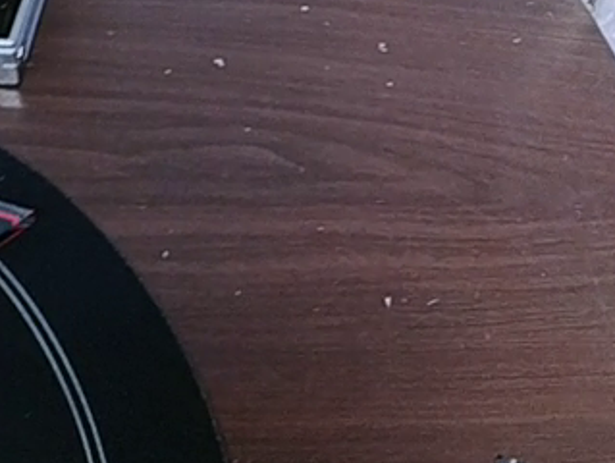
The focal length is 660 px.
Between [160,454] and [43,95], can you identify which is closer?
[160,454]

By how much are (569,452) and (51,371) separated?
0.24 m

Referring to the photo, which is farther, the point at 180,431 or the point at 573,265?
the point at 573,265

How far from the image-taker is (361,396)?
0.28 metres

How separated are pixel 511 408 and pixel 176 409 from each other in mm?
154

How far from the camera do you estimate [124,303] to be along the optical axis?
0.897ft

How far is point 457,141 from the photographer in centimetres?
38.4

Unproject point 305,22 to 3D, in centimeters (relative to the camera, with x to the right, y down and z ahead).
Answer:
(0.1, -13.6, 41.5)

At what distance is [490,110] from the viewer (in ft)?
1.34

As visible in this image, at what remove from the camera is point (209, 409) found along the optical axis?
260mm

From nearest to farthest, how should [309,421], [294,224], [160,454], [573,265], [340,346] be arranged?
[160,454] < [309,421] < [340,346] < [294,224] < [573,265]

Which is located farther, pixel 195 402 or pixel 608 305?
pixel 608 305

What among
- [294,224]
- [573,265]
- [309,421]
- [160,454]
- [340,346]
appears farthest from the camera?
[573,265]

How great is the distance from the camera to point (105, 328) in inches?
10.42

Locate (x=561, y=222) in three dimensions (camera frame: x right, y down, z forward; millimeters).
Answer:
(150, -3, 367)

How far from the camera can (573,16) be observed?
507mm

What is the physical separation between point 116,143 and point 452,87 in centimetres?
21.7

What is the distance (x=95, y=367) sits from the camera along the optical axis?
0.835 ft

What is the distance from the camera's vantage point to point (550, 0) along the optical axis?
20.19 inches

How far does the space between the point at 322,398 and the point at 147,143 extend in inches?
6.15

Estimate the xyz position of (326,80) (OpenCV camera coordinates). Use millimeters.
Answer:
(12, -90, 387)

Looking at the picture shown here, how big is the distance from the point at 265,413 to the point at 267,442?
0.041 feet

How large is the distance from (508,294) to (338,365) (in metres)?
0.10
